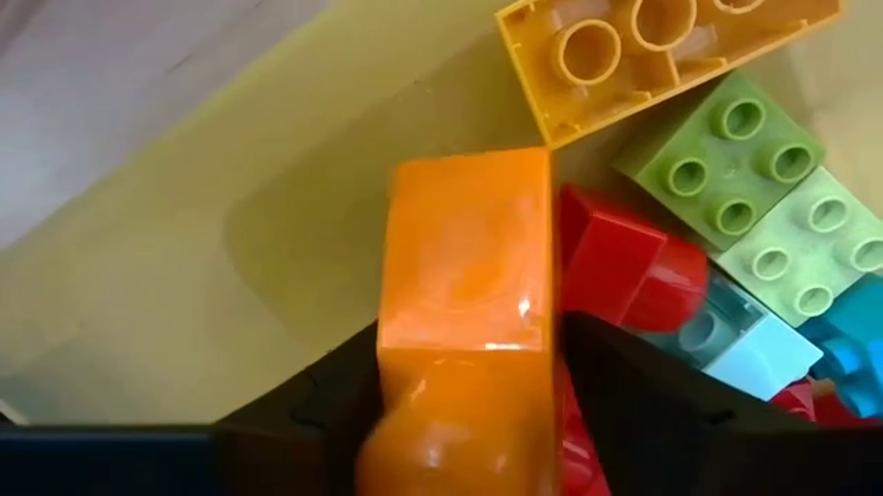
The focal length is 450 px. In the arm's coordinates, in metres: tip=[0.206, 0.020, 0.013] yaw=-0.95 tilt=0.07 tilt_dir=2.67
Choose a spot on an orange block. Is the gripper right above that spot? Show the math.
Orange block: at (467, 317)
Going straight down, the gripper lands at: (486, 330)
Gap right in the picture: about -0.004 m
Gap up in the picture: about 0.020 m
Picture right, in the arm's axes = (cos(yaw), sin(yaw)) = (cos(-0.95), sin(-0.95)) = (0.582, -0.813)
Picture up, in the arm's axes = (-sin(yaw), cos(yaw)) = (0.813, 0.582)
Move = gap right * picture right + gap up * picture up = -0.004 * (0.582, -0.813) + 0.020 * (0.813, 0.582) = (0.014, 0.015) m
Target = tip + move = (0.206, 0.020) + (0.014, 0.015) = (0.220, 0.035) m
Length of the move = sqrt(0.014^2 + 0.015^2) = 0.021 m
Lined up (within 0.02 m)? 0.021 >= 0.02, so no
